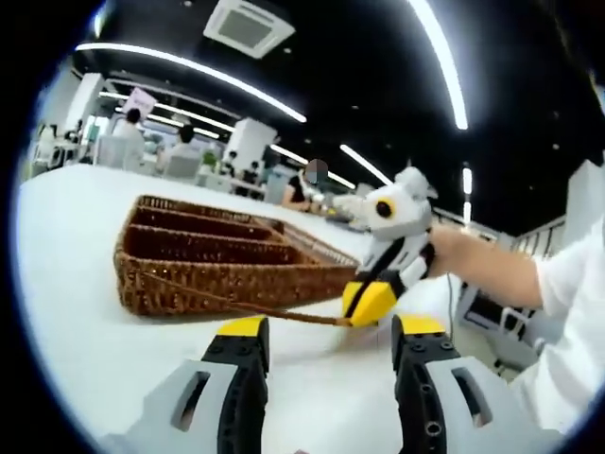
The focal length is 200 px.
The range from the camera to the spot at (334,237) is 83 centimetres.
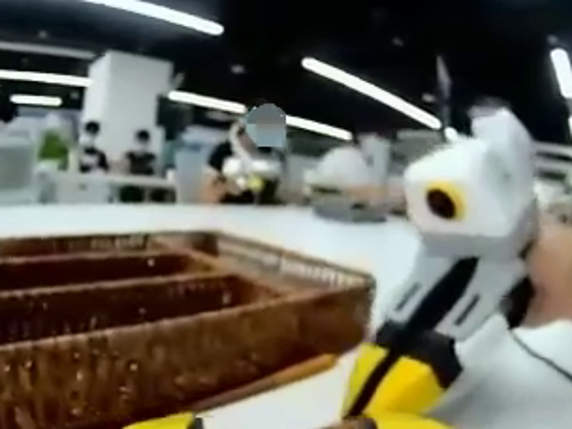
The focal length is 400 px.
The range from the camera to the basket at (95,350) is 15 centimetres.
